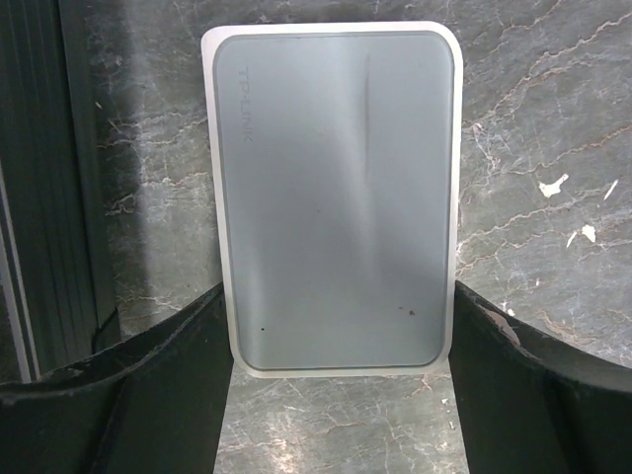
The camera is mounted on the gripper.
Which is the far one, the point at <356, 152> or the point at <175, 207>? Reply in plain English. The point at <175, 207>.
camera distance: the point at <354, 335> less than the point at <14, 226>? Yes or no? No.
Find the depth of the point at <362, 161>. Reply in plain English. The depth is 11.7 centimeters.
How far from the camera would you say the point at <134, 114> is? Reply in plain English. I'd estimate 14.3 centimeters.
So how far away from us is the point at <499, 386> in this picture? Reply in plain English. 9.0 centimeters from the camera.
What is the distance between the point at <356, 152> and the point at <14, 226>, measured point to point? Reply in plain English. Close to 8.4 centimeters.
